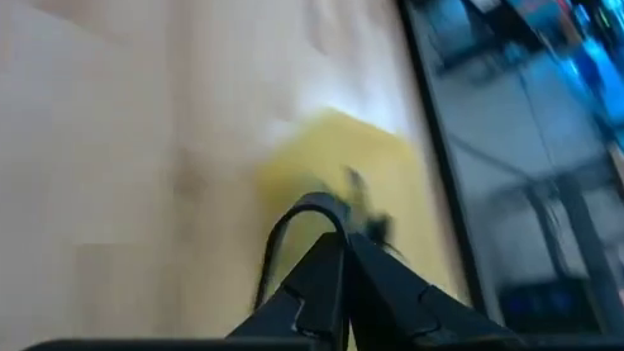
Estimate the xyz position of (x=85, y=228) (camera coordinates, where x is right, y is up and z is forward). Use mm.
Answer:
(-113, -26, 203)

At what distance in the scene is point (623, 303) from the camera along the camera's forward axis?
7.875 ft

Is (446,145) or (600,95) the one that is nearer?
(446,145)

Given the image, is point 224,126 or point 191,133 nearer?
point 191,133

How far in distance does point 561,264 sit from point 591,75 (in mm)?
1657

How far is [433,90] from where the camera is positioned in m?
0.557

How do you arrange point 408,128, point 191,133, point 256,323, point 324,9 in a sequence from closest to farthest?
point 256,323
point 191,133
point 324,9
point 408,128

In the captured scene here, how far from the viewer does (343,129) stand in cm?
29.0

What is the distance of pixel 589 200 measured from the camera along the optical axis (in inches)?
110.65

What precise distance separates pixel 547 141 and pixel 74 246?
11.828ft

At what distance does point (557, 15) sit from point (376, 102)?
1403 mm

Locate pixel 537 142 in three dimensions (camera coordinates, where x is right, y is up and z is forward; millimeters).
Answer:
(1862, 271, 3386)

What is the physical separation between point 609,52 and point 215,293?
13.056 ft

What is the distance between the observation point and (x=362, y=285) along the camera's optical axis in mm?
88

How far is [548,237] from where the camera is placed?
9.170ft

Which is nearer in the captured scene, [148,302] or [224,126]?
[148,302]

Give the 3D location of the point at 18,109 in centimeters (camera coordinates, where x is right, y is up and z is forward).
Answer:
(-14.4, 3.2, 20.1)

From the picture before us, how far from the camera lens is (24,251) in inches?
7.17

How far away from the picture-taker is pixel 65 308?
0.185m

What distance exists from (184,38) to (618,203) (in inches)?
126.97

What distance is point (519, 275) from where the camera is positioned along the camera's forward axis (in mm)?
2762

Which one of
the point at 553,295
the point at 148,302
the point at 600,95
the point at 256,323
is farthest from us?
the point at 600,95
